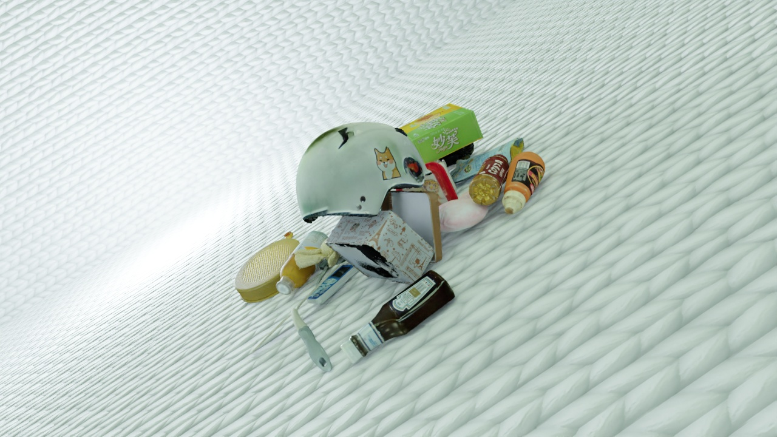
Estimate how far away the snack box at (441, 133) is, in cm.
131.5
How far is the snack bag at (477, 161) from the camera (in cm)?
126.7
